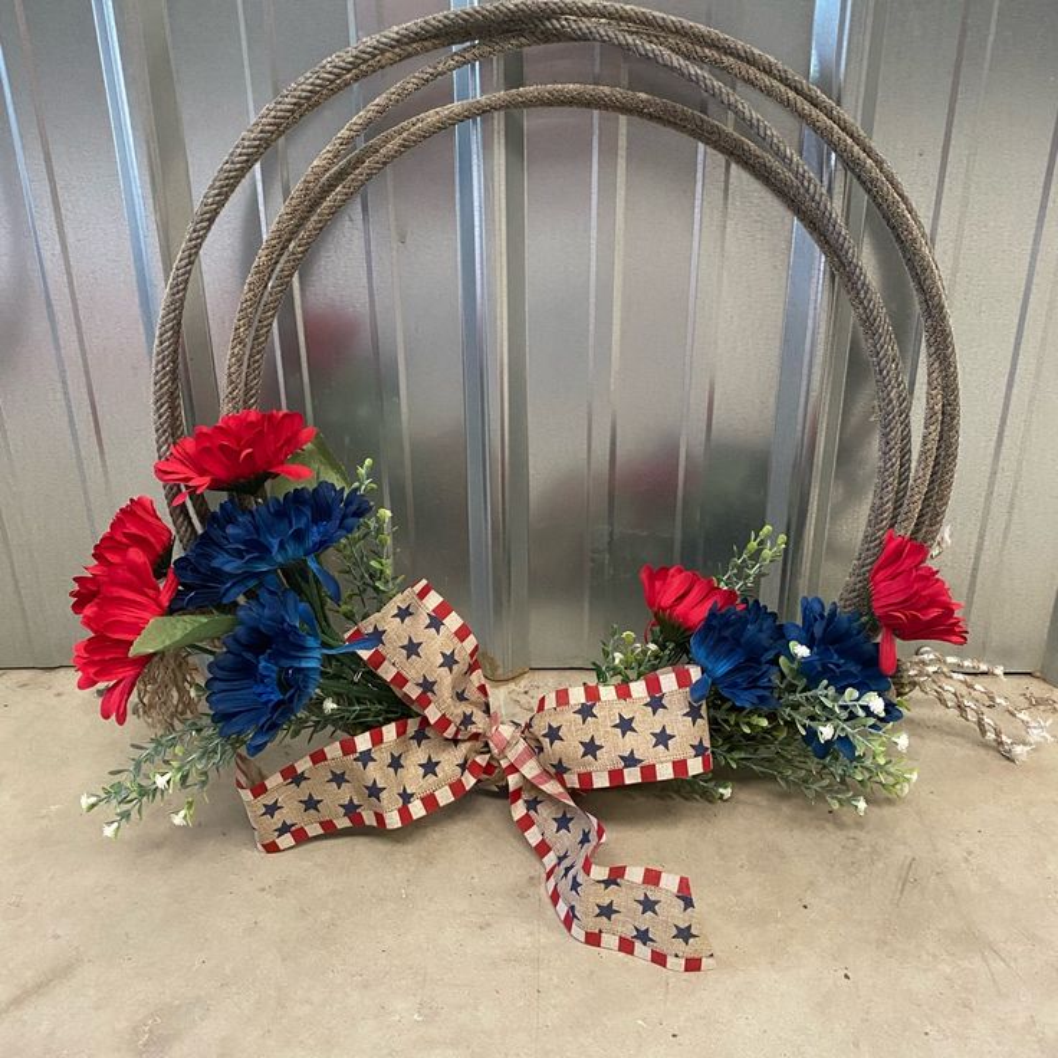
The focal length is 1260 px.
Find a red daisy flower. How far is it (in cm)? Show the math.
Pixel: (121, 630)
Edge pixels: (99, 713), (143, 552)
Size in pixels = sqrt((143 - 99)^2 + (713 - 552)^2) = 167 px
True size: about 9.0 cm
Distance = focal length * true size / size in pixels = 1260 * 9.0 / 167 = 67.9 cm
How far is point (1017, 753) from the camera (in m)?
0.82
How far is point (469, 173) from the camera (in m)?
0.80
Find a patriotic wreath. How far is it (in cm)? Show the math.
Pixel: (424, 684)
Edge pixels: (79, 613), (906, 742)
Size in pixels = sqrt((906 - 79)^2 + (742 - 613)^2) = 837 px
True size: about 49.1 cm
Distance = focal length * true size / size in pixels = 1260 * 49.1 / 837 = 73.9 cm
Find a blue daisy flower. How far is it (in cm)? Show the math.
Pixel: (265, 542)
Edge pixels: (173, 601), (364, 498)
Size in pixels = sqrt((364 - 173)^2 + (601 - 498)^2) = 217 px
True size: about 12.2 cm
Distance = focal length * true size / size in pixels = 1260 * 12.2 / 217 = 70.8 cm
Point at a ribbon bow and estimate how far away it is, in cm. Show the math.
Pixel: (526, 762)
Edge pixels: (242, 775), (686, 879)
Size in pixels = sqrt((686 - 242)^2 + (879 - 775)^2) = 456 px
True size: about 26.8 cm
Distance = focal length * true size / size in pixels = 1260 * 26.8 / 456 = 74.1 cm
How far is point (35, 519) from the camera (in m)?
0.90
